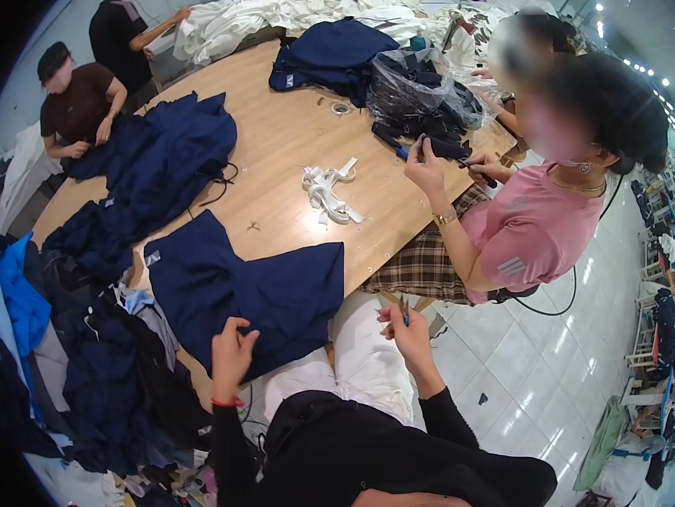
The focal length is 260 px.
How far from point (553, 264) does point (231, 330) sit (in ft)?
1.938

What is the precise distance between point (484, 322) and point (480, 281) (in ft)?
3.958

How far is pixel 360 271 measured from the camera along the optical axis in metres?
0.645

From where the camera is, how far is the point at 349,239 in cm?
66.6

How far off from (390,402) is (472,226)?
48.6 cm

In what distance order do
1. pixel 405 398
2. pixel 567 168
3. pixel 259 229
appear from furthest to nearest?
pixel 259 229 > pixel 405 398 > pixel 567 168

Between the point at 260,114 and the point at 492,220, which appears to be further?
the point at 260,114

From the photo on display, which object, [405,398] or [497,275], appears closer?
[497,275]

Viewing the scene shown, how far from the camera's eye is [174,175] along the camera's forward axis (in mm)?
583

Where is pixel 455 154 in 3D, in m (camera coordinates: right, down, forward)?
(0.281, -0.243, 0.553)

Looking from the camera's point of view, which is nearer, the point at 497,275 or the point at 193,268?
the point at 497,275

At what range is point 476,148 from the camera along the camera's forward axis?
82.7 centimetres

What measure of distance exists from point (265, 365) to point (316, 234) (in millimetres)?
346

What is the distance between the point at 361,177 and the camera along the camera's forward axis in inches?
28.71

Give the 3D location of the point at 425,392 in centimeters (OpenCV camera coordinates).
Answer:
(16.0, 26.7, 42.3)

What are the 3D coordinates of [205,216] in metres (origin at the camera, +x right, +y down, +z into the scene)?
(-0.371, -0.102, 0.655)

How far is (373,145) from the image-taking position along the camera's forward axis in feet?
2.531

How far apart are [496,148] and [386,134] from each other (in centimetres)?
49.8

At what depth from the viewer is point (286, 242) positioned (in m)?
0.656

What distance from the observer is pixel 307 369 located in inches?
23.83

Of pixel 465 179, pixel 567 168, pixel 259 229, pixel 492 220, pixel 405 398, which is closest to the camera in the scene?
pixel 567 168

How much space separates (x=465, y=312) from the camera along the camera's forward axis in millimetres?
1459

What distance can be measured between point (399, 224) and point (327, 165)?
0.887 feet
